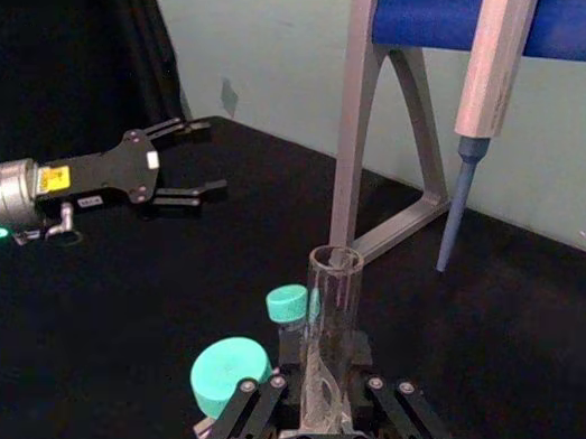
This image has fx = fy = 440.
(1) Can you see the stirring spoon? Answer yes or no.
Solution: No
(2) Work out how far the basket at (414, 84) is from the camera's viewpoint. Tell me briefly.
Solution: I don't see the basket anywhere in the frame.
(3) How far are the surface at (53, 184) and the surface at (193, 318) from each other? Answer in a sentence.
Solution: distance from the surface at (53, 184) to the surface at (193, 318) is roughly 161 millimeters
